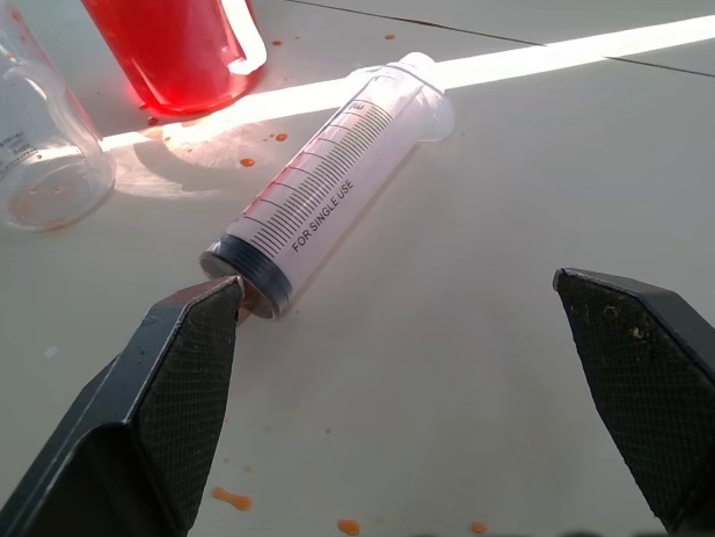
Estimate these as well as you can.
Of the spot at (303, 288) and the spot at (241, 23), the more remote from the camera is the spot at (241, 23).
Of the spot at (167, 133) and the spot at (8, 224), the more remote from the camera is the spot at (167, 133).
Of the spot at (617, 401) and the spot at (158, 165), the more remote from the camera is the spot at (158, 165).
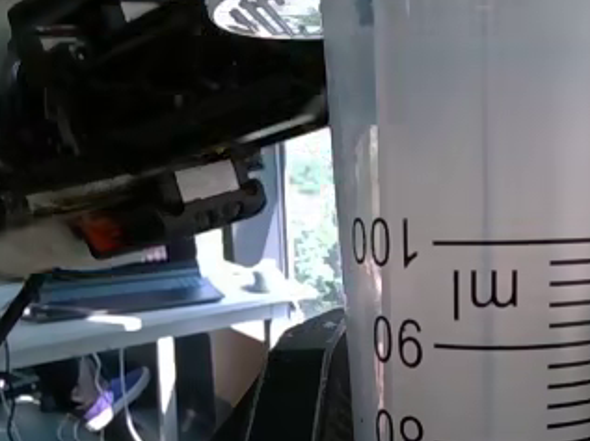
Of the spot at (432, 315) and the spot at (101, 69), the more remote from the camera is the spot at (101, 69).
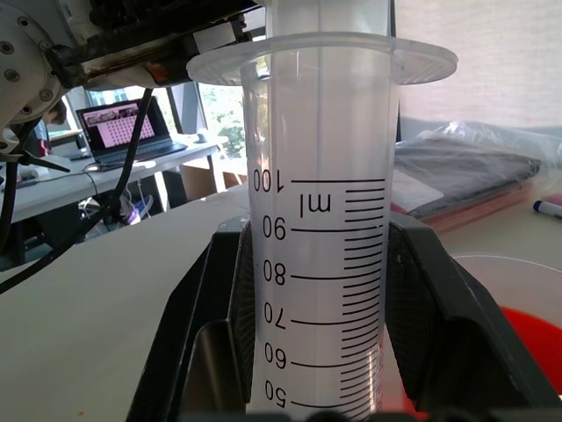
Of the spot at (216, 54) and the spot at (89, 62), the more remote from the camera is the spot at (89, 62).
